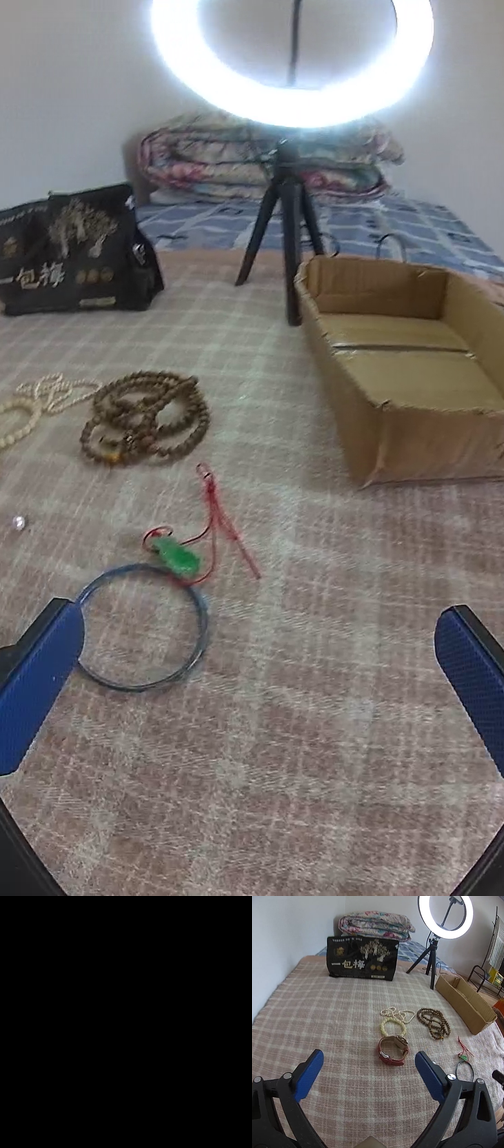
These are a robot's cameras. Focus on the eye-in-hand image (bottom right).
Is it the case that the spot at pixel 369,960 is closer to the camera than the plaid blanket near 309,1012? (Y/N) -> N.
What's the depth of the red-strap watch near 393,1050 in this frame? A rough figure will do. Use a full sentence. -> In this image, the depth of the red-strap watch near 393,1050 is roughly 233 millimetres.
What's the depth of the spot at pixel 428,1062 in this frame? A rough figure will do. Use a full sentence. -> Along the camera's viewing axis, the spot at pixel 428,1062 is 88 millimetres out.
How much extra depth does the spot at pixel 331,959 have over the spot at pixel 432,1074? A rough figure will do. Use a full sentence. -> Behind the spot at pixel 432,1074, at a greater camera distance, sits the spot at pixel 331,959, by 258 millimetres.
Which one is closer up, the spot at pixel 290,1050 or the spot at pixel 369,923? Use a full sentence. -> Of the two, the spot at pixel 290,1050 and the spot at pixel 369,923, the one nearest the camera is the spot at pixel 290,1050.
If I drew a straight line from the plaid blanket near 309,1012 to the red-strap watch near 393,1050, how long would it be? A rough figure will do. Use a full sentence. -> The plaid blanket near 309,1012 and the red-strap watch near 393,1050 are 215 millimetres apart.
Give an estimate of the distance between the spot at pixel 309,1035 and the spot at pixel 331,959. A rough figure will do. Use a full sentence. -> distance from the spot at pixel 309,1035 to the spot at pixel 331,959 is roughly 260 millimetres
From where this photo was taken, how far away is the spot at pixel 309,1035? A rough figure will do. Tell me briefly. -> The depth of the spot at pixel 309,1035 is 222 millimetres.
